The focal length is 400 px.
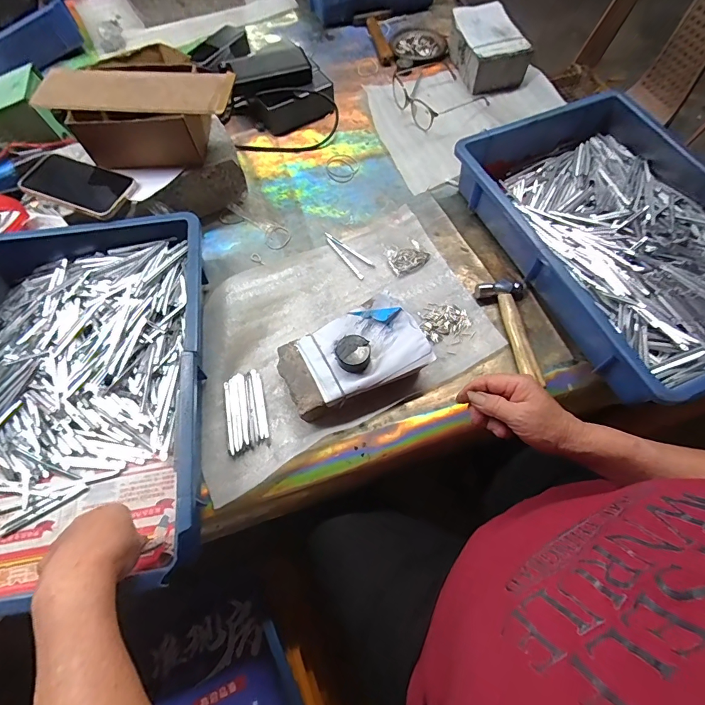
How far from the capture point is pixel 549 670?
20.8 centimetres

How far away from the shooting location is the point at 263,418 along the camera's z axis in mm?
471

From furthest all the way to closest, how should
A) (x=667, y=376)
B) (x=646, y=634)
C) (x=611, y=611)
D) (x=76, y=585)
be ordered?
(x=667, y=376) → (x=76, y=585) → (x=611, y=611) → (x=646, y=634)

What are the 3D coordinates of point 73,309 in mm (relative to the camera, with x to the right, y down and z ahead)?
(-348, -54, 497)

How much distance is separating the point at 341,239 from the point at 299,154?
199 mm

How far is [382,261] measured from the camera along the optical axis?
0.566 metres

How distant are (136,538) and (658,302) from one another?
0.596 m

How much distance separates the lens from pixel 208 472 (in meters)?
0.441

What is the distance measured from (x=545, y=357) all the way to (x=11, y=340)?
0.654 m

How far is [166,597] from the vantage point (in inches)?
23.97

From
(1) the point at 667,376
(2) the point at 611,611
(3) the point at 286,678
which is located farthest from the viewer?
(3) the point at 286,678

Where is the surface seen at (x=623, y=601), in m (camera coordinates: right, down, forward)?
(0.150, 0.138, 0.220)

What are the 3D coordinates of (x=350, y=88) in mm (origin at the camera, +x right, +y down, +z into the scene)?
(-4, -473, 715)

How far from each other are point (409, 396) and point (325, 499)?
0.159 metres

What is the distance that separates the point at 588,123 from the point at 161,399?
2.308 feet

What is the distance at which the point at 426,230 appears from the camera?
59.5 cm

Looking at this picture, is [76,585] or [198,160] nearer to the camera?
[76,585]

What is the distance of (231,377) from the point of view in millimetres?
491

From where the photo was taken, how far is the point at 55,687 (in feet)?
0.733

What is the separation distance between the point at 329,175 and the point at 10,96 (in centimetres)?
46.1

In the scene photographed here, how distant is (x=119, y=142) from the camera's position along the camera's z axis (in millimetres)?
512

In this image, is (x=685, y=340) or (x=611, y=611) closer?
(x=611, y=611)
